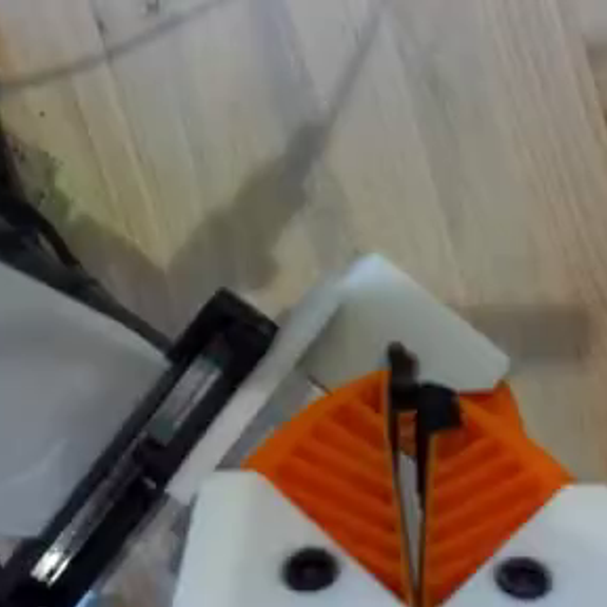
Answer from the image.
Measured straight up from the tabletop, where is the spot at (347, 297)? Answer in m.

0.182

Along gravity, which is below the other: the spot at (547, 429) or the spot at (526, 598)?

spot at (547, 429)

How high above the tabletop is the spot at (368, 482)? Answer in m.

0.261

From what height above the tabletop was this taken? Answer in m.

0.394

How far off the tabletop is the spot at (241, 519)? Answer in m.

0.277

